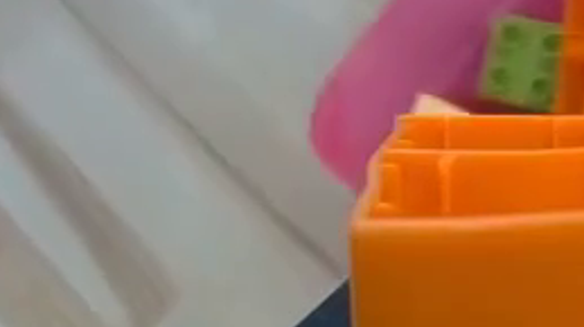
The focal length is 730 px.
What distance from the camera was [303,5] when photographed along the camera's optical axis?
32.5 centimetres

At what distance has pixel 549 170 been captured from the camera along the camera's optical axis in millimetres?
76

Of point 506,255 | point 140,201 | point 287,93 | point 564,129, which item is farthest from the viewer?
point 140,201

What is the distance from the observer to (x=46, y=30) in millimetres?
391

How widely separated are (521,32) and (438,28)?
1.50 inches

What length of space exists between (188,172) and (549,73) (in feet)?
0.562

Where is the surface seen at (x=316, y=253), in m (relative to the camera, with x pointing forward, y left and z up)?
(0.316, -0.012, -0.038)

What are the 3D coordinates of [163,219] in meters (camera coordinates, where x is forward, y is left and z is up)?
(0.353, 0.056, -0.026)

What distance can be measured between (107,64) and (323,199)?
0.130m

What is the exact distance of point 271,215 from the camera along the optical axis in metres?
0.327

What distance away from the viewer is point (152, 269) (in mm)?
355

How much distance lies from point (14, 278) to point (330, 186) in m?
0.175

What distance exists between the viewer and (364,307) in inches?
2.23

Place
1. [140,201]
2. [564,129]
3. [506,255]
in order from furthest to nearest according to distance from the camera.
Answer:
[140,201]
[564,129]
[506,255]

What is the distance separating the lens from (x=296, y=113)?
1.063 feet

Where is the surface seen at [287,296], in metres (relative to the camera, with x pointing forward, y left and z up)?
(0.322, 0.001, -0.057)

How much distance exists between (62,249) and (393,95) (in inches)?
7.42

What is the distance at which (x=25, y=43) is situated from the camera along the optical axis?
0.396 m

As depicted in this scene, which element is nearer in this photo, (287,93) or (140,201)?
(287,93)

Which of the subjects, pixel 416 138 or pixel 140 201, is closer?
pixel 416 138

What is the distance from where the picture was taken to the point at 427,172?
77 mm

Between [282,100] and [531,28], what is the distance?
0.382ft

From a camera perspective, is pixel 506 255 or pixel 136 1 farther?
pixel 136 1
